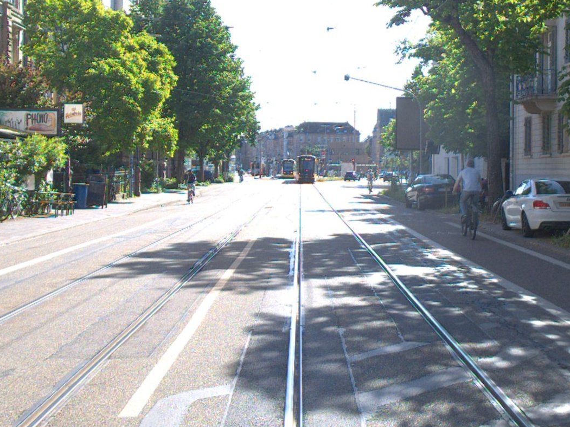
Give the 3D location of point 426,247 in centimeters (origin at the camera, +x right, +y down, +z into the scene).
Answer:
(287, 67, 1765)

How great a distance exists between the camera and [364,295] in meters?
10.9

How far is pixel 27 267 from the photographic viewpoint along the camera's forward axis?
1453cm

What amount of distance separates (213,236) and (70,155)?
59.1ft

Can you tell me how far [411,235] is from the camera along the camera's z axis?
20.8 meters

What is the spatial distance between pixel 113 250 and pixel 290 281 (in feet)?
19.5

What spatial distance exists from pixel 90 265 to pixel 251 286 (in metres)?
3.96

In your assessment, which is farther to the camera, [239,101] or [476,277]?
[239,101]

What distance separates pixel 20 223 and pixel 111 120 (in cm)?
1474

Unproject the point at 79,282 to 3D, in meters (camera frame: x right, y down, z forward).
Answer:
(-2.82, 0.90, 12.27)

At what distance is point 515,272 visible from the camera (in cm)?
1365

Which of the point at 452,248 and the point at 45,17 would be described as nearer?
the point at 452,248

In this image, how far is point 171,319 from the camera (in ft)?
30.1

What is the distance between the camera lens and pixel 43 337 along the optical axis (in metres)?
8.16

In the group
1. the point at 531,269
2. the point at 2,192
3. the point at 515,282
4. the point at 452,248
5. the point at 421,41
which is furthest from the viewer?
the point at 421,41

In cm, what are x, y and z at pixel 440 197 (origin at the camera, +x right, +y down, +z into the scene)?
(652, -63, 3658)

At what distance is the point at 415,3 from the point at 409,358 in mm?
20238

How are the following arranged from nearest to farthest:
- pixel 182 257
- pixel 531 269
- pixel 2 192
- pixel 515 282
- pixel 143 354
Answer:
pixel 143 354
pixel 515 282
pixel 531 269
pixel 182 257
pixel 2 192

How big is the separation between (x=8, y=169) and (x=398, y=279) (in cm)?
1890

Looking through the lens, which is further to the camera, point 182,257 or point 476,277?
point 182,257

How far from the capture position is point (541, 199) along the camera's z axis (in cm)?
2034

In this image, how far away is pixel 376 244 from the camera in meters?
18.6

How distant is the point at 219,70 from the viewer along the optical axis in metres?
69.4
